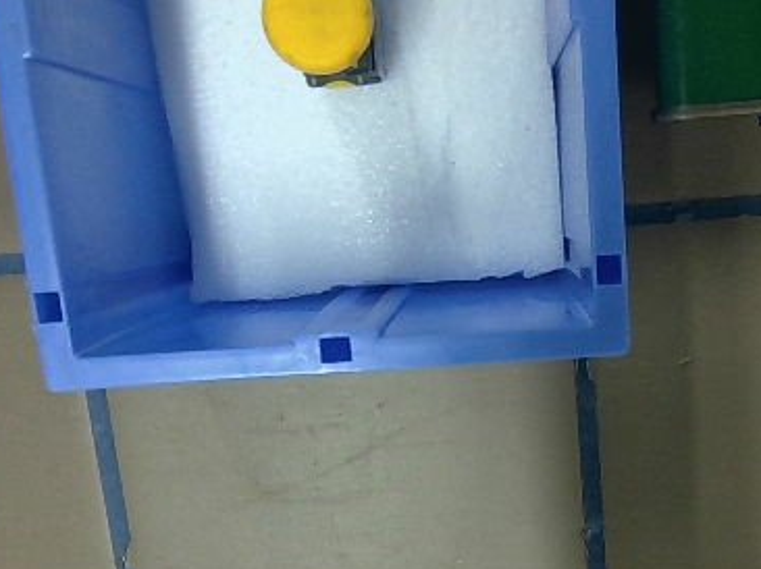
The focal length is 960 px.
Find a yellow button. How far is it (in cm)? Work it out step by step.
Position in the image: (317, 17)
Edge pixels: (265, 31), (376, 15)
Size in the image = sqrt((376 - 265)**2 + (31 - 15)**2) = 112 px
Real size ~ 3.9 cm
Distance = focal length * real size / size in the image = 960 * 3.9 / 112 = 33.4 cm
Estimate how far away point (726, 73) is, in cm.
37.4
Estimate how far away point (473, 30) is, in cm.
40.6
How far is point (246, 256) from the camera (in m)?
0.422
